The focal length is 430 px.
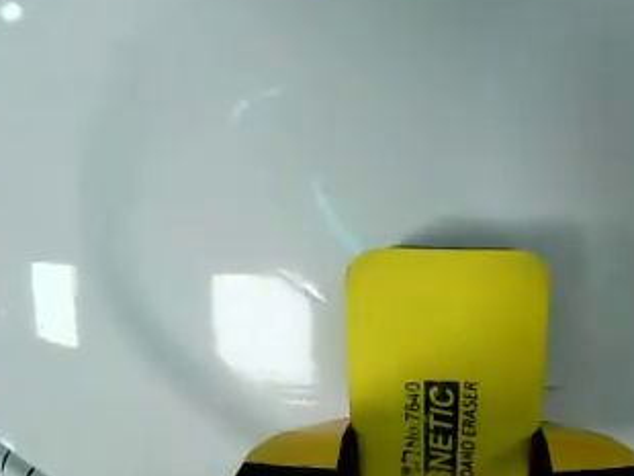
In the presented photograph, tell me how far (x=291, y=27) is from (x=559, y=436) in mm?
148

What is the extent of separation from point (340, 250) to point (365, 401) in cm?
5.0

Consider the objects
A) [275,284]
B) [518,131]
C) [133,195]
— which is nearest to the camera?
[518,131]

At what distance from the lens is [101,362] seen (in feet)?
0.544

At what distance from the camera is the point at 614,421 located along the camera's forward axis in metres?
0.102

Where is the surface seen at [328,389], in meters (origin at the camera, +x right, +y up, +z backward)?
(0.002, -0.048, -0.132)

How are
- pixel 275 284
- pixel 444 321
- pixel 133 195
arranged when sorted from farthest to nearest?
1. pixel 133 195
2. pixel 275 284
3. pixel 444 321

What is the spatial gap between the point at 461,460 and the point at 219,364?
0.089m

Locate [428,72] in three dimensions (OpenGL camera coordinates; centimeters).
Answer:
(3.2, 5.1, -12.3)

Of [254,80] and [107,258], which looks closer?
[254,80]

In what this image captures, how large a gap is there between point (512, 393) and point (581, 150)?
0.245ft

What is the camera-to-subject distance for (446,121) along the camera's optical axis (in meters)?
0.121

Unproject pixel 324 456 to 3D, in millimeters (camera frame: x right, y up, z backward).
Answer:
(-1, -46, -84)

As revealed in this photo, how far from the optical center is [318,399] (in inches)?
5.24

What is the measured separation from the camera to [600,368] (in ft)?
0.342

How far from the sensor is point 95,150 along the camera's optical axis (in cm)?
16.8

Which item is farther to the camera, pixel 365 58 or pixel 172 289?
pixel 172 289

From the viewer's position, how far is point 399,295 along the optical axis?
9.4 cm

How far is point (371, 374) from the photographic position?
9.4 centimetres

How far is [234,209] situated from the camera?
0.143 metres

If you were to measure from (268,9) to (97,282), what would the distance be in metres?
0.126

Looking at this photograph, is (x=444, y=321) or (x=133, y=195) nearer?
(x=444, y=321)

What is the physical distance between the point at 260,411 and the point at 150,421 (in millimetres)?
56
